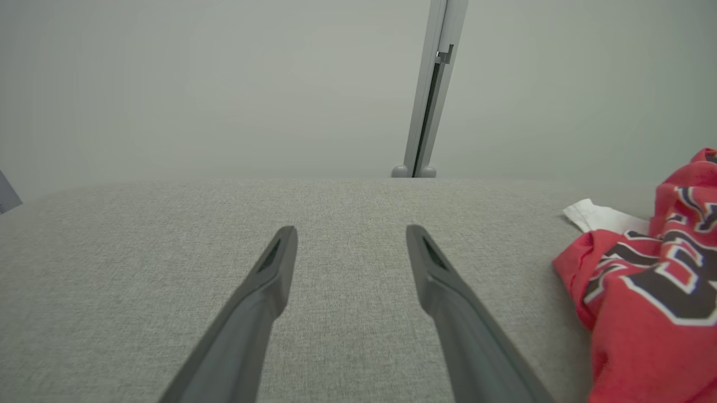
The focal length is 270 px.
### distance camera pixel column 460, row 43
Answer in centimetres.
53.7 centimetres.

### Which would the camera see as farther away: pixel column 479, row 268 or pixel column 446, row 131?
Pixel column 446, row 131.

### Find which of pixel column 353, row 211 and pixel column 521, row 259 lies farther from the camera.
Pixel column 353, row 211.

### Pixel column 600, row 305 or pixel column 545, row 79: which one is farther away from the camera?
Pixel column 545, row 79.

### what is distance between pixel column 545, row 79 and pixel column 600, row 305
Answer in centimetres.
63.7 centimetres.

### need distance pixel column 353, row 211 to pixel column 446, row 131
Answer in centimetres.
46.6 centimetres.

### I need the actual distance from pixel column 479, row 268 to pixel column 460, row 43, not the on-screen one. Answer in centimetres.
51.7 centimetres.

